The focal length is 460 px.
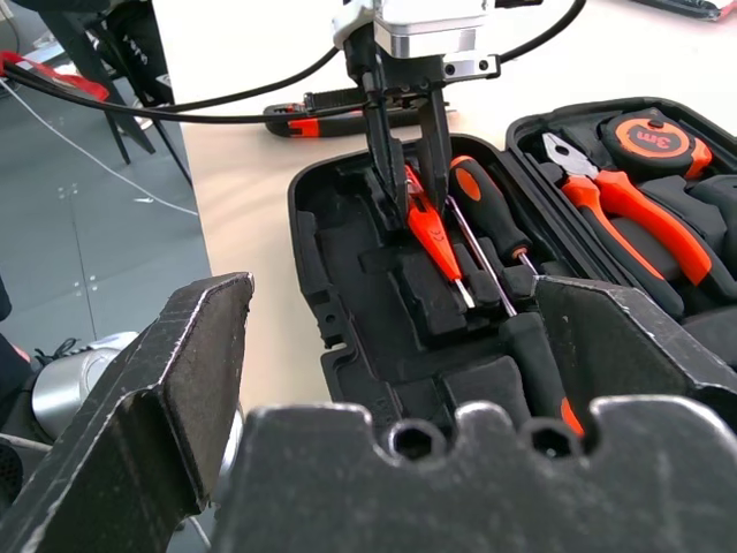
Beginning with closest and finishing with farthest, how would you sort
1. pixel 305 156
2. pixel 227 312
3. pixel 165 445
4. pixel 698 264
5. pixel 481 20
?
1. pixel 165 445
2. pixel 227 312
3. pixel 481 20
4. pixel 698 264
5. pixel 305 156

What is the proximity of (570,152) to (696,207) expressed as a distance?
0.255 ft

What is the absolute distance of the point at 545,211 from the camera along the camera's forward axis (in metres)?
0.258

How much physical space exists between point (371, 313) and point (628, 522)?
207mm

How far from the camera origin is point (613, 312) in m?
0.073

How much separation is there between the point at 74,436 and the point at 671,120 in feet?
1.254

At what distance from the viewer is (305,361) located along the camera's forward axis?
23.5cm

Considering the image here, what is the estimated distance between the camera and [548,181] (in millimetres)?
273

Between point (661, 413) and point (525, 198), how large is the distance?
0.766 ft

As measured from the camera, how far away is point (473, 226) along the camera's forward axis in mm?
271

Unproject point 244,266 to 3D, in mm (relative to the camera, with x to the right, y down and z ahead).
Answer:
(-72, -4, 277)

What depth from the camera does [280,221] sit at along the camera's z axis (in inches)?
11.86

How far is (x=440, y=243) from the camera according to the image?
24.8 centimetres

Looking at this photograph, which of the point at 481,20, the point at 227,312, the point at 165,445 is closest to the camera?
the point at 165,445

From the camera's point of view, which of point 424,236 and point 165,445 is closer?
point 165,445

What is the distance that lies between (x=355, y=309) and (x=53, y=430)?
262mm

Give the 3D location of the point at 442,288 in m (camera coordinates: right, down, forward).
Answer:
(0.040, 0.008, 0.234)

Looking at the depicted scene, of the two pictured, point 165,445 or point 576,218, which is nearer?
point 165,445

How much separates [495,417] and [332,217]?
24.8 centimetres

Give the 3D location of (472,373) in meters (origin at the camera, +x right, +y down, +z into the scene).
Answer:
(0.049, 0.045, 0.206)

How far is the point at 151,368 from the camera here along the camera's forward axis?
0.061m

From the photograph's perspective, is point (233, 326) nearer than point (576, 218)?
Yes

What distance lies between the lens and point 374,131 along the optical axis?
0.255 m
